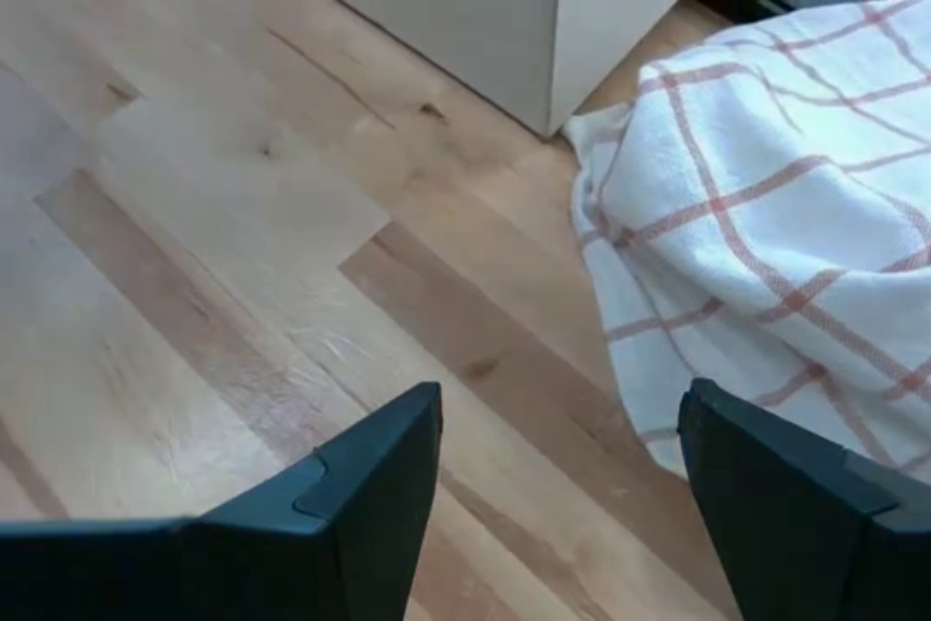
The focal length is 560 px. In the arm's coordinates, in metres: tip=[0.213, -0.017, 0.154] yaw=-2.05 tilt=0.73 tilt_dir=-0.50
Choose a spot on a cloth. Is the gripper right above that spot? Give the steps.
Cloth: pixel (819, 183)
Spot straight below the gripper: (526, 481)
Error right in the picture ≈ 0.116 m
Error up in the picture ≈ 0.109 m
Picture right, in the arm's axes = (cos(yaw), sin(yaw)) = (cos(-2.05), sin(-2.05)) = (-0.461, -0.887)
Picture up, in the arm's axes = (-sin(yaw), cos(yaw)) = (0.887, -0.461)
Move = error right · picture right + error up · picture up = 0.116 · (-0.461, -0.887) + 0.109 · (0.887, -0.461) = (0.043, -0.153) m
New position = tip + move = (0.213, -0.017) + (0.043, -0.153) = (0.256, -0.170) m
Distance to move = √(0.043² + (-0.153)²) = 0.159 m
Lined up (within 0.02 m)? 0.159 ≥ 0.02, so no
